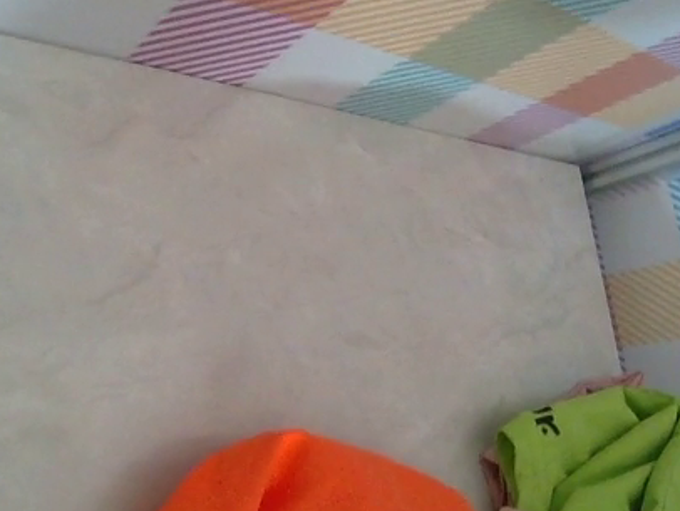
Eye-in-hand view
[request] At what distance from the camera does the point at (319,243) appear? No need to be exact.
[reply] 48 centimetres.
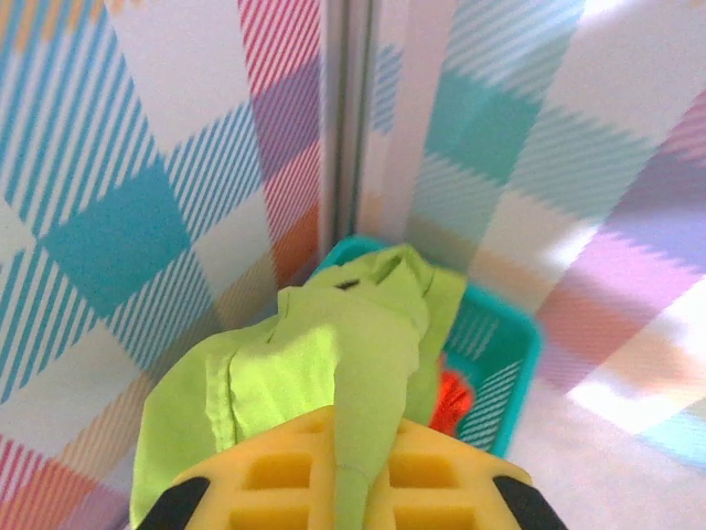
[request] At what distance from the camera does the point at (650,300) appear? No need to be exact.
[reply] 39 centimetres.
